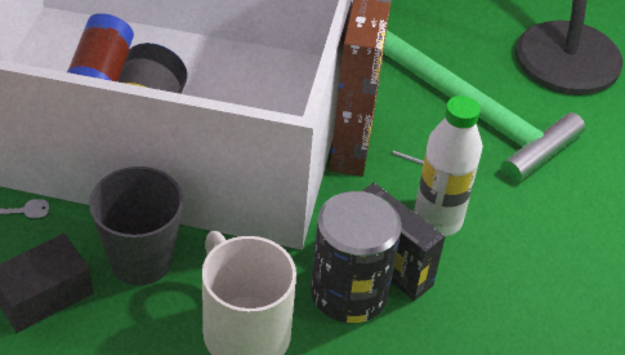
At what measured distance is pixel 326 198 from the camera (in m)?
1.11

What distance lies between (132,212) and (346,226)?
8.84 inches

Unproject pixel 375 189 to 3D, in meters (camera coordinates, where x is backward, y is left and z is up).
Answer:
(-1.022, -0.060, -0.011)

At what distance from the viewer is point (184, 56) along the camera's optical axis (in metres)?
1.24

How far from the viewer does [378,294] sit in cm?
98.3

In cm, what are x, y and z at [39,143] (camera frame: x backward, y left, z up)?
(-103.0, 26.8, 3.3)

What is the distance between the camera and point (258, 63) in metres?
1.24

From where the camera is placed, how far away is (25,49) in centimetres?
123.5

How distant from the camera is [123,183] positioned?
39.70 inches

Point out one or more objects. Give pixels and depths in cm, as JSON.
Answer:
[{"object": "cup", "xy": [137, 213], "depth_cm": 103.7}, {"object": "box", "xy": [40, 282], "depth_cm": 96.3}]

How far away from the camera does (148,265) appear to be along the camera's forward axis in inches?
39.06

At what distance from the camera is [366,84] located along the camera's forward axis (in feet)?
3.41
